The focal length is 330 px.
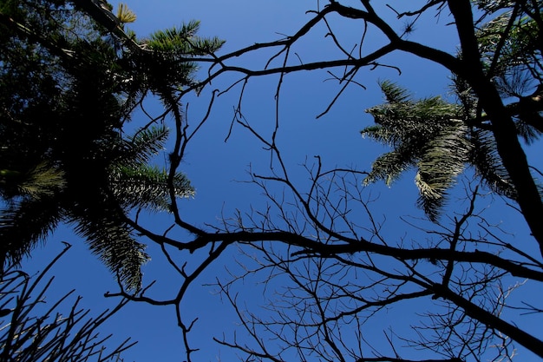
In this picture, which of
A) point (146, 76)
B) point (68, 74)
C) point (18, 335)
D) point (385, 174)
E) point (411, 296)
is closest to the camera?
point (18, 335)

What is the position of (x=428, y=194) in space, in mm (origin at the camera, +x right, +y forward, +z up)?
(3329, 7074, -277)

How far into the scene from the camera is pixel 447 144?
562cm

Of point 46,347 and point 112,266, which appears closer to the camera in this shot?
point 46,347

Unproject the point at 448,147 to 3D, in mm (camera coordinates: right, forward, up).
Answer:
(2980, 5590, 568)

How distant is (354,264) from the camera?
94.1 inches

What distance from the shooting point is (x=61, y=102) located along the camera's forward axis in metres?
6.79

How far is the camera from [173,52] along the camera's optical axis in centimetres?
559

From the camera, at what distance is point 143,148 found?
7098mm

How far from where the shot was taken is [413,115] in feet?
23.9

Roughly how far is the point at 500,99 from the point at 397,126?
6.58 meters

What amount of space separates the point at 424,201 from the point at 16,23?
9173 mm

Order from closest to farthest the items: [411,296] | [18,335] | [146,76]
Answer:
[18,335] → [411,296] → [146,76]

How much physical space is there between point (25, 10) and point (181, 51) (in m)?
3.93

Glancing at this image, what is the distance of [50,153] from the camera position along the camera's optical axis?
6.31 metres

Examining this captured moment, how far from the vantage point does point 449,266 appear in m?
2.08

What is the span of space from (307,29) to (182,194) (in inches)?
249

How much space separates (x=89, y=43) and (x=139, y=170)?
2.76 metres

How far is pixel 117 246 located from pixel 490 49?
24.8ft

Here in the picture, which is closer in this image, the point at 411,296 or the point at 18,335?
the point at 18,335

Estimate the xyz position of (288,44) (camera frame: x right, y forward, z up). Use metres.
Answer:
(0.10, 1.95, 0.80)

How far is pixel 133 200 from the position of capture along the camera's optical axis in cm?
732

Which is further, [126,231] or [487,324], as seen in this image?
[126,231]
